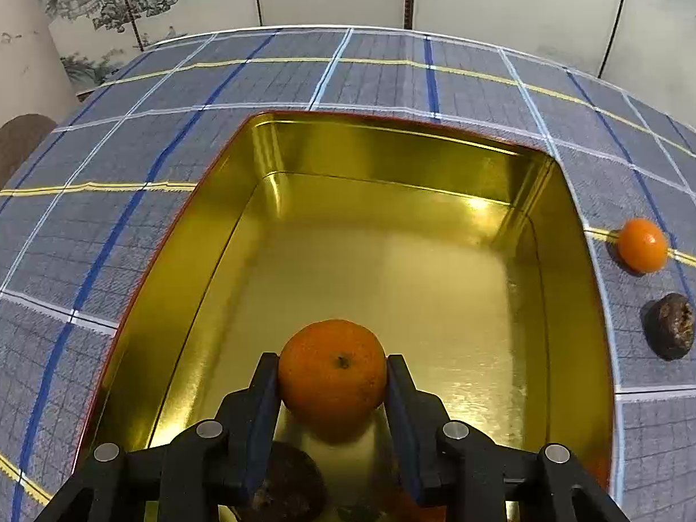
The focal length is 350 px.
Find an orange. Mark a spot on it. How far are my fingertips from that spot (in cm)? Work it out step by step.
Where the fingertips would meet: pixel (329, 363), depth ≈ 13.1 cm
Orange: pixel (333, 363), depth ≈ 10.5 cm
Ahead = object depth - fingertip depth = 10.5 - 13.1 = -2.6 cm
Right of the fingertips ≈ 0.1 cm
Down from the fingertips ≈ -0.7 cm
Total distance = sqrt(ahead^2 + right^2 + down^2) = sqrt((-2.6)^2 + 0.1^2 + (-0.7)^2) = 2.7 cm
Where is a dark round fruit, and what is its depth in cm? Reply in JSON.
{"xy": [289, 499], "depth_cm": 9.9}
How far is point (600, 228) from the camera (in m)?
0.19
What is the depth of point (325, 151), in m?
0.19
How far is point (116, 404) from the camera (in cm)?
10.5
